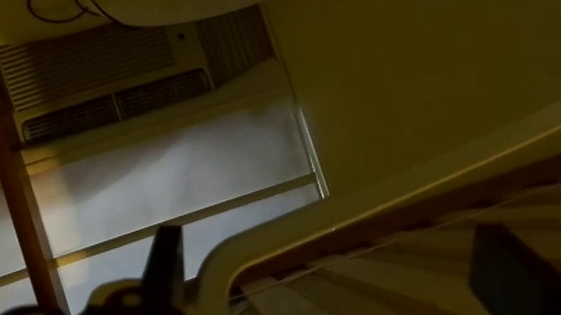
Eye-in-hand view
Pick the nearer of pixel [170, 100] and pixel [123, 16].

pixel [123, 16]

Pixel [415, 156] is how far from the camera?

1.29 m

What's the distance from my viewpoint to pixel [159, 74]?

1.20 m

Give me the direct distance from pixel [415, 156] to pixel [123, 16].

0.78 m

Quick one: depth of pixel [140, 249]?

1.18 m

